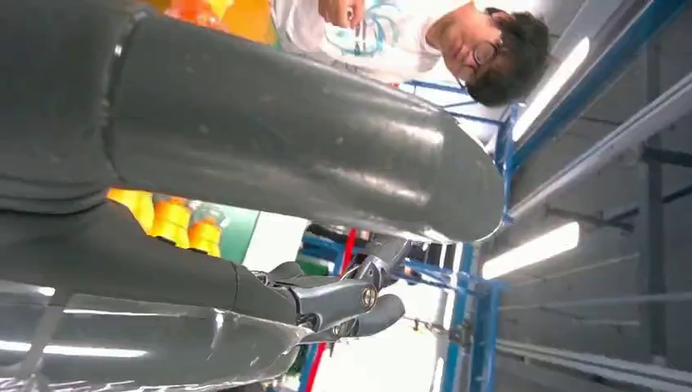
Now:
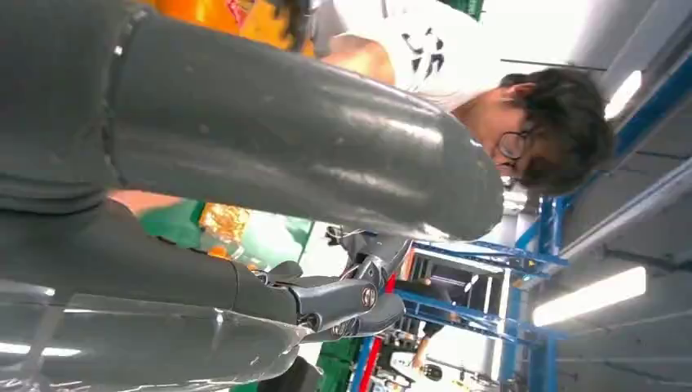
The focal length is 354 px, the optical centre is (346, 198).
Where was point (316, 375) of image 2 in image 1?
hidden
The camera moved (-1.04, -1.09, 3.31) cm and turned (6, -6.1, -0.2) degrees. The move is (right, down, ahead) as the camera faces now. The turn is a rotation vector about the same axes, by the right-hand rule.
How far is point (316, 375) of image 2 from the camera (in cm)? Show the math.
Same point in image 1: hidden, so can't triangulate
Depth: about 89.5 cm
